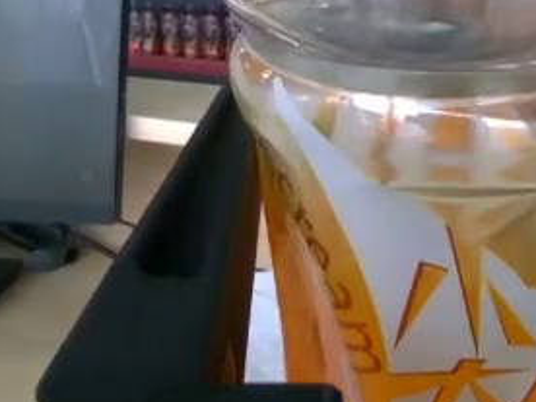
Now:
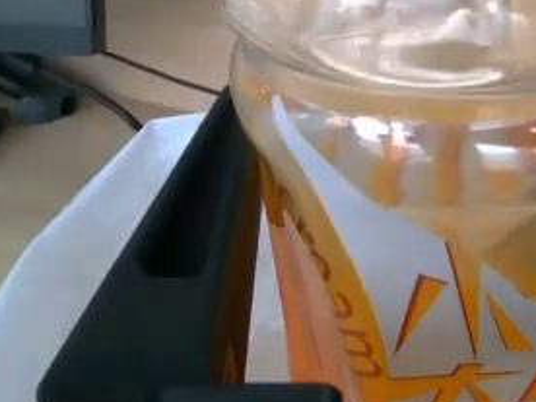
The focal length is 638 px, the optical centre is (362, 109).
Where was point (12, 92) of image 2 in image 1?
[26, 245]
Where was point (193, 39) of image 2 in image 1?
hidden
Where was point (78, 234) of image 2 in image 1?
hidden
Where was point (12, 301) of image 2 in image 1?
hidden
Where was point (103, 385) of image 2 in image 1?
on the gripper
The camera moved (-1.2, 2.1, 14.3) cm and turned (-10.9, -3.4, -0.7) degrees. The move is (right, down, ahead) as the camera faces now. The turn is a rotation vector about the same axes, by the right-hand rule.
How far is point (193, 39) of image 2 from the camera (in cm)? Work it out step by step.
Same point in image 1: hidden, so can't triangulate
Estimated depth ~ 45.9 cm
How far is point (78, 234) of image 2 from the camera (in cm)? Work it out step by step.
Same point in image 1: hidden, so can't triangulate
Estimated depth ~ 17.1 cm
